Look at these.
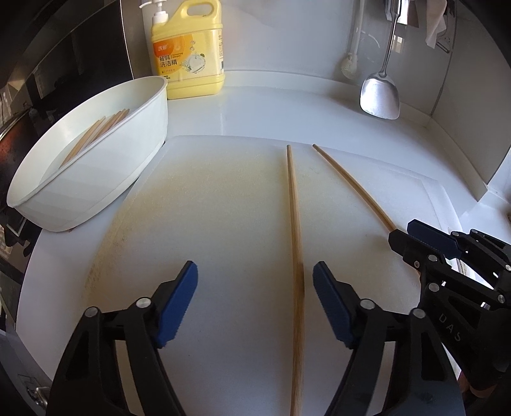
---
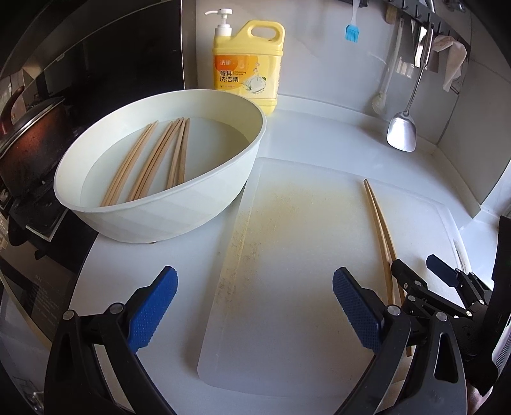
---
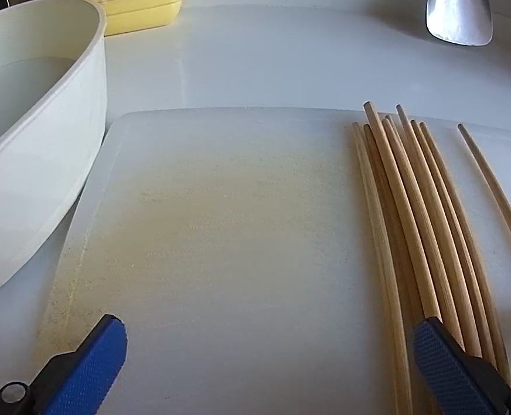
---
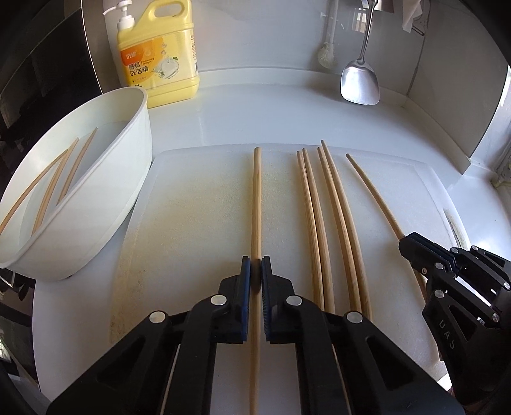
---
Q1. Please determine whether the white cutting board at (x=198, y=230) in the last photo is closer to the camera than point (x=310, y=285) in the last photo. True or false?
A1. False.

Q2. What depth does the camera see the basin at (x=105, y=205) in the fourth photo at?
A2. 12.2 cm.

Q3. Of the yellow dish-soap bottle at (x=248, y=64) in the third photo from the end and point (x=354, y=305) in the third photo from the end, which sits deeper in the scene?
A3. The yellow dish-soap bottle at (x=248, y=64) in the third photo from the end.

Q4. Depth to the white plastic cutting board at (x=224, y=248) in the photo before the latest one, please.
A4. 16.3 cm.

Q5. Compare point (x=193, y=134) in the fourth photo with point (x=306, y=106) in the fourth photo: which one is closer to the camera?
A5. Point (x=193, y=134) in the fourth photo.

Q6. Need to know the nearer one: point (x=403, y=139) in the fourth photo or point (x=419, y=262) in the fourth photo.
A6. Point (x=419, y=262) in the fourth photo.

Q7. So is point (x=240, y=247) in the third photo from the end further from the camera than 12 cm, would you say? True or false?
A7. True.

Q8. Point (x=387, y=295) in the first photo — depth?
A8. 11.1 cm.

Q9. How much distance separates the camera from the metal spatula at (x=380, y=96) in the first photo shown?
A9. 27.5 cm.

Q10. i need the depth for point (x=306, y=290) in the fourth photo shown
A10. 12.2 cm.

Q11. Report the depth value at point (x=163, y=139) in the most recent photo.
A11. 23.2 cm.

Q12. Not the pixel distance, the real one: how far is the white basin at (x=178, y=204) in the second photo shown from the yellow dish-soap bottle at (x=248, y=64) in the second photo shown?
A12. 32.3 cm.

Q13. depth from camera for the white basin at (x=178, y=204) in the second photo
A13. 14.3 cm.

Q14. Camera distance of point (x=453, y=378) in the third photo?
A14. 7.8 cm.

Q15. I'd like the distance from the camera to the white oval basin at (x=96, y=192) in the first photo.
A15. 13.9 cm.

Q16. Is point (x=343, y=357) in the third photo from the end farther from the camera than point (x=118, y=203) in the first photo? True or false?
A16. False.

